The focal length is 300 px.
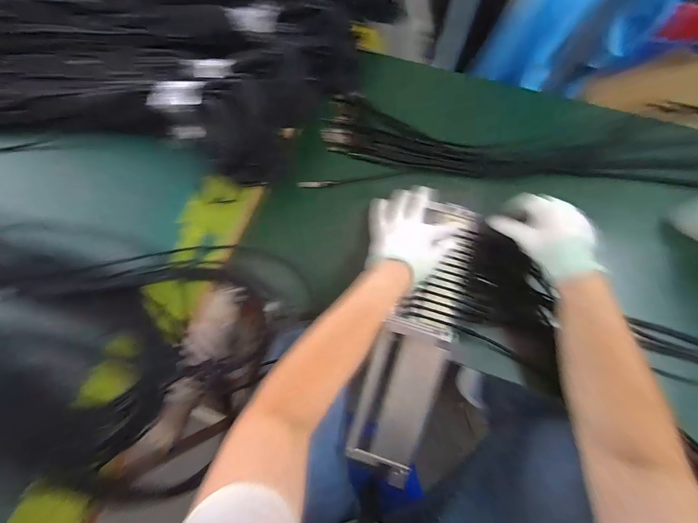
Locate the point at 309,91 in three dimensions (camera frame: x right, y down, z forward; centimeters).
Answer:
(-6.0, -25.9, 45.5)

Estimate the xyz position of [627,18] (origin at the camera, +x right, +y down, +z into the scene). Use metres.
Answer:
(0.454, -0.397, 0.489)

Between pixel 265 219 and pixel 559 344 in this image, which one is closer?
pixel 559 344

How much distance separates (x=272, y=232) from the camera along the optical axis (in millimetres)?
476

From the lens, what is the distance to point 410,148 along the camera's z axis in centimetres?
49.8

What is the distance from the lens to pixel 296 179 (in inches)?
18.90

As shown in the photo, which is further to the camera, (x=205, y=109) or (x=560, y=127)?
(x=560, y=127)

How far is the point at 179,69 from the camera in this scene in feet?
1.48

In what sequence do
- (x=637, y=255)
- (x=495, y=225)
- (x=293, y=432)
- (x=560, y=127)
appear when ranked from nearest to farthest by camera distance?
(x=293, y=432) < (x=495, y=225) < (x=637, y=255) < (x=560, y=127)

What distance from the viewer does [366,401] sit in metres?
0.41

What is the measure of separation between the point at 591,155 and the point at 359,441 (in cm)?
62.6

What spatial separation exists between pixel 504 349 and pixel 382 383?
16.7cm

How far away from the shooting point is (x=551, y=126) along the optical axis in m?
0.60

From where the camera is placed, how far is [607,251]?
21.76 inches

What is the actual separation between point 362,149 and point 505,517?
0.54 m

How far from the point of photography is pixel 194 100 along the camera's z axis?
0.43 meters

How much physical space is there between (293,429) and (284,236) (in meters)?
0.28

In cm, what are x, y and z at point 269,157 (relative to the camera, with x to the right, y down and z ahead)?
(-12.1, -15.9, 45.7)

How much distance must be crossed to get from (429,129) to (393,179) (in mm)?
397

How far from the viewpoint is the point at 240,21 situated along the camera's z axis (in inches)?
18.74

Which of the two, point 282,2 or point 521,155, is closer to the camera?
point 282,2

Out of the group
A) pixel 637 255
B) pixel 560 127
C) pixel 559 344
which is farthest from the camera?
pixel 560 127

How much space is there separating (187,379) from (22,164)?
664mm
